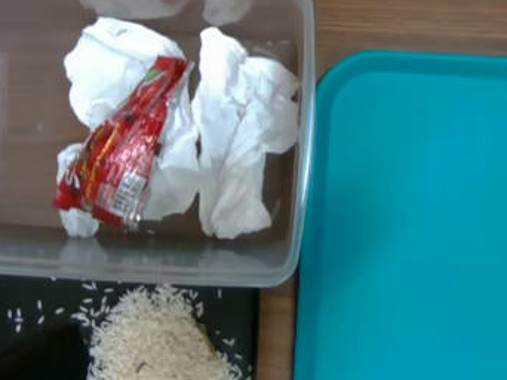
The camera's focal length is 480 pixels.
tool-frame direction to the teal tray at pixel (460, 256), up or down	down
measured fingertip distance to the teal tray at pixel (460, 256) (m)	0.306
